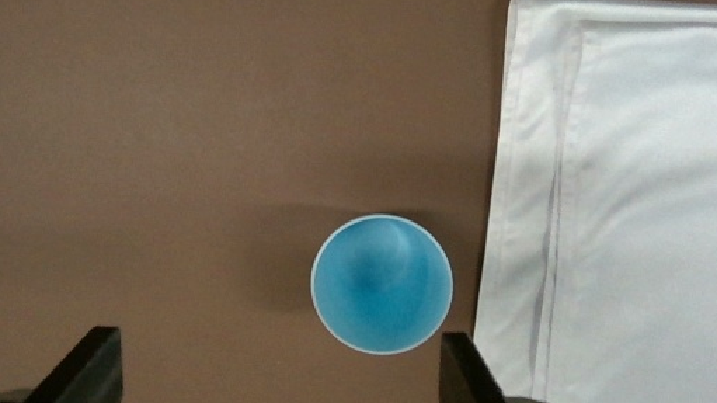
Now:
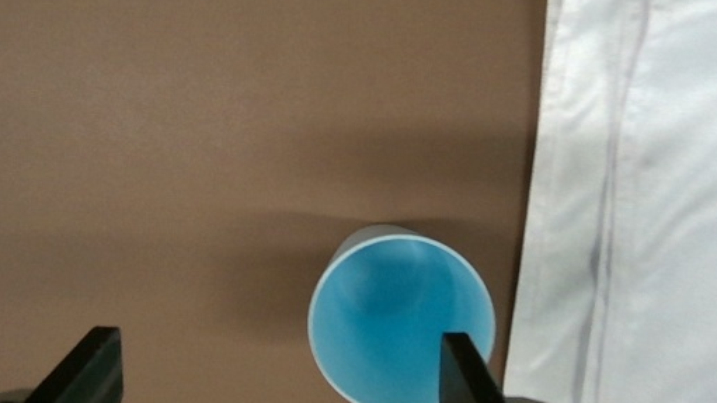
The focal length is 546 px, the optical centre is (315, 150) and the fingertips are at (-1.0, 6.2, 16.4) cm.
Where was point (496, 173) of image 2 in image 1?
[464, 173]
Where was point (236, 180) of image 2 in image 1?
[254, 177]
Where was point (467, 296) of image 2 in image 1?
[436, 265]
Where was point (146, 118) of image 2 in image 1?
[182, 128]
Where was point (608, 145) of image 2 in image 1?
[555, 151]
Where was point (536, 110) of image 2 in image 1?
[497, 122]
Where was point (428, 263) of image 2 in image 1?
[407, 241]
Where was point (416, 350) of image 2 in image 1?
[397, 308]
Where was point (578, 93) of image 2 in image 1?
[530, 109]
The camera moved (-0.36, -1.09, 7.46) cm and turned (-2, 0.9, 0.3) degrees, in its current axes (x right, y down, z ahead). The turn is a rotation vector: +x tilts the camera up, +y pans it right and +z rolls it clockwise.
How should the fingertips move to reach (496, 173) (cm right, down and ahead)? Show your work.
Match in image 1: (464, 173)
Lens distortion: small
Corrected for the turn = (464, 173) rotated by (2, -0.9, -0.3) degrees = (455, 153)
Disparity in x = 455 − 496 = -41 px
Pixels from centre = 455 − 315 = 140 px
Depth = (focal length × move right − pixels from centre × move ahead) ÷ disparity = (546 × (-0.36) − 140 × 7.46) ÷ (-41) = (-196.56 − 1044.4) ÷ (-41) = -1240.96 ÷ (-41) = 30.3 cm
Right of the camera = (x − centre x) × depth ÷ focal length = (496 − 315) × 30.3 ÷ 546 = 10.0 cm
Down from the camera = (y − centre y) × depth ÷ focal length = (173 − 150) × 30.3 ÷ 546 = 1.3 cm
From the fingertips = (right, down, depth) − fingertips = (10.0, 1.3, 30.3) − (-1.0, 6.2, 16.4) = (11.0, -4.9, 13.9) cm
Is that point where the fingertips would close? no
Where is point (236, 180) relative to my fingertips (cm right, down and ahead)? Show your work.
Match in image 1: (254, 177)
Lens distortion: small
Corrected for the turn = (254, 177) rotated by (2, -0.9, -0.3) degrees = (245, 158)
Disparity in y = 158 − 180 = -22 px
Pixels from centre = 158 − 150 = 8 px
Depth = (focal length × move down − pixels from centre × move ahead) ÷ disparity = (546 × (-1.09) − 8 × 7.46) ÷ (-22) = (-595.14 − 59.68) ÷ (-22) = -654.82 ÷ (-22) = 29.8 cm
Right of the camera = (x − centre x) × depth ÷ focal length = (236 − 315) × 29.8 ÷ 546 = -4.3 cm
Down from the camera = (y − centre y) × depth ÷ focal length = (180 − 150) × 29.8 ÷ 546 = 1.6 cm
From the fingertips = (right, down, depth) − fingertips = (-4.3, 1.6, 29.8) − (-1.0, 6.2, 16.4) = (-3.3, -4.6, 13.4) cm
Is that point where the fingertips would close? no
